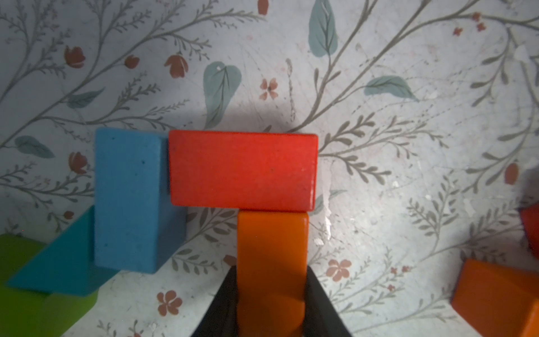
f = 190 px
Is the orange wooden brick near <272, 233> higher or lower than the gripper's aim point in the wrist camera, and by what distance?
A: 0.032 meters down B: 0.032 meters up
B
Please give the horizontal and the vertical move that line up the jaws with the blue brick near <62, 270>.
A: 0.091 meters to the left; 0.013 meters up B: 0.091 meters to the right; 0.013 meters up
A
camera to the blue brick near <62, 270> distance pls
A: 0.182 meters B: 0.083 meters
B
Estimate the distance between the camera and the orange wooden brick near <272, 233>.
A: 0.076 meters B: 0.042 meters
A
